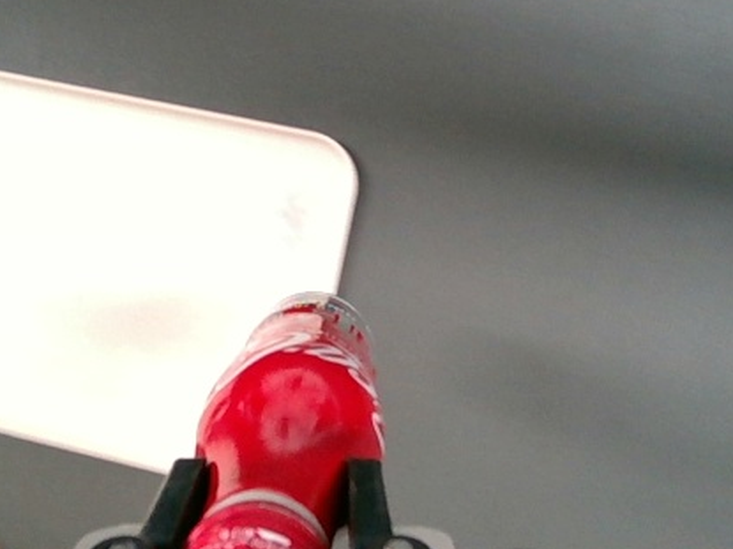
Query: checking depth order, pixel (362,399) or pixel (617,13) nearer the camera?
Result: pixel (362,399)
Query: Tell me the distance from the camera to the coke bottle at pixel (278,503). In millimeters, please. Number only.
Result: 120
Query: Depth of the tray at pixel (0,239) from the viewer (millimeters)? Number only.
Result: 471
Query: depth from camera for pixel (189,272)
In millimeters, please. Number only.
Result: 471
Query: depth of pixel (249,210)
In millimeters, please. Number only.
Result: 466
